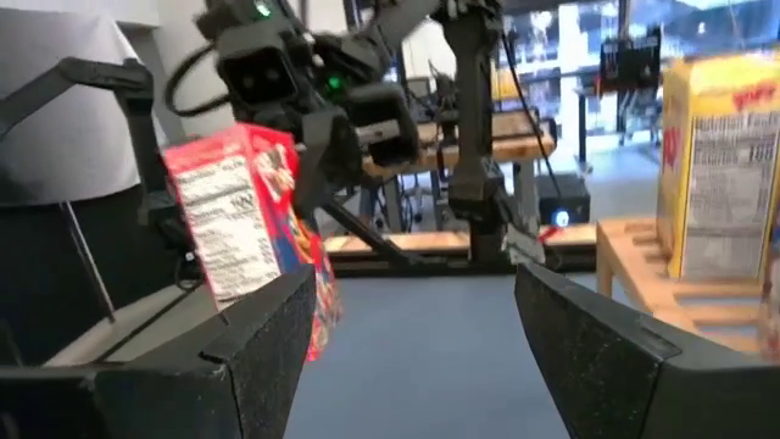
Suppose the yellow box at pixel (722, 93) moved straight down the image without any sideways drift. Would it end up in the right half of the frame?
yes
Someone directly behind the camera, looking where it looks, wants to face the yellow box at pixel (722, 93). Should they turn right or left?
right
